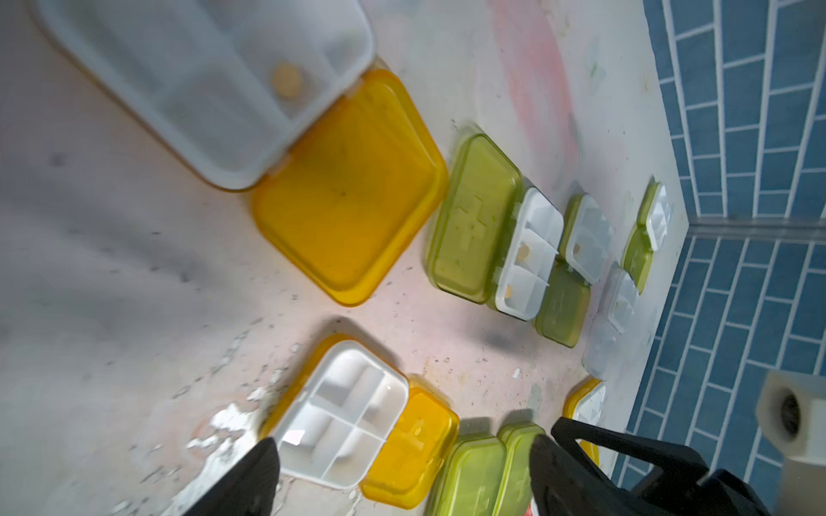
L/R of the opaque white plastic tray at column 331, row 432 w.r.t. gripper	left
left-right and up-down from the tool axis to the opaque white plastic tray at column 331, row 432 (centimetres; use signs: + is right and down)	-4.1, 6.0
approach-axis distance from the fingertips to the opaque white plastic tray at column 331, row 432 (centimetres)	4.7
